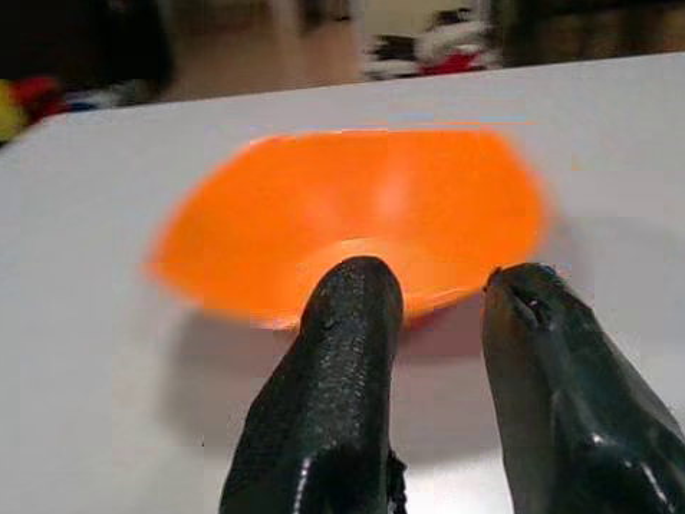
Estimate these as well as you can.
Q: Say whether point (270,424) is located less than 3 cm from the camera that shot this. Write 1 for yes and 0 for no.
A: 0
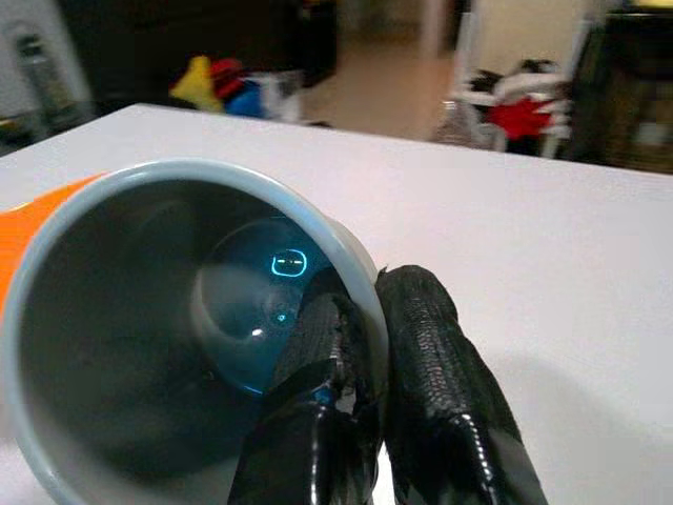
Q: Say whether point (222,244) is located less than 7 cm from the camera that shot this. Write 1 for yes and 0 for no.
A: 0
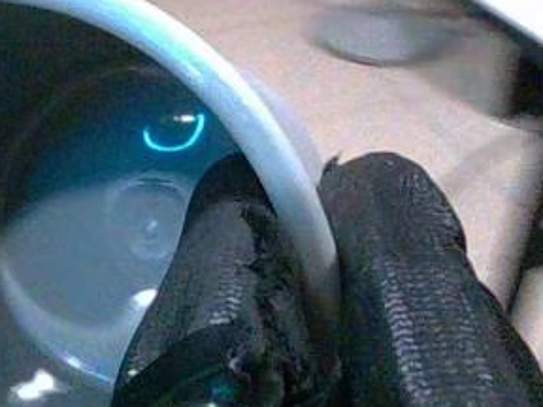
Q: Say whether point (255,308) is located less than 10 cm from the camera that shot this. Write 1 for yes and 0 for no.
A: 1
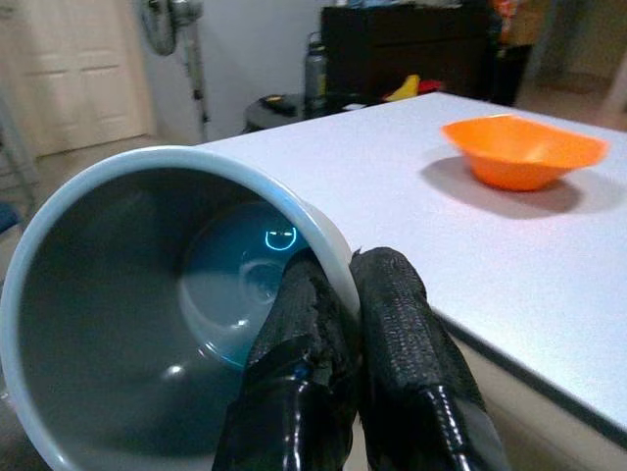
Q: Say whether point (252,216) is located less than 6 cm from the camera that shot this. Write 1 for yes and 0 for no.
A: 0
